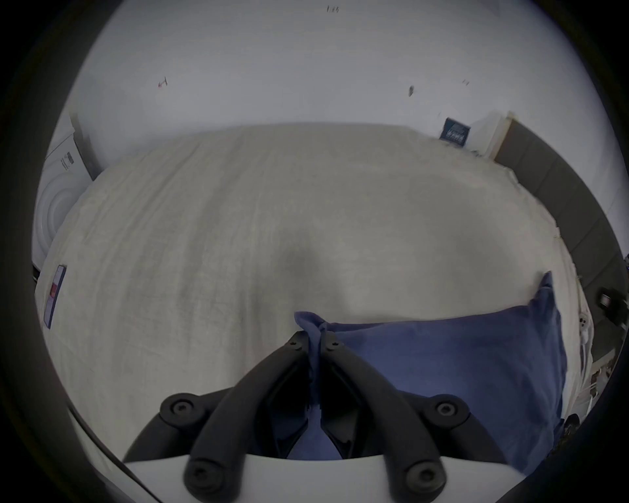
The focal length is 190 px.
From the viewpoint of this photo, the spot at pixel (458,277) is 19.7 cm away.
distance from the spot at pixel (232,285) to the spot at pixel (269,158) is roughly 28.1 cm
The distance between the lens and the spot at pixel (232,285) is 17.7 cm.
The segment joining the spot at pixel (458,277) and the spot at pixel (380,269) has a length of 11.8 cm.
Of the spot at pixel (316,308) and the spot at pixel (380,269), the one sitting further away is the spot at pixel (380,269).
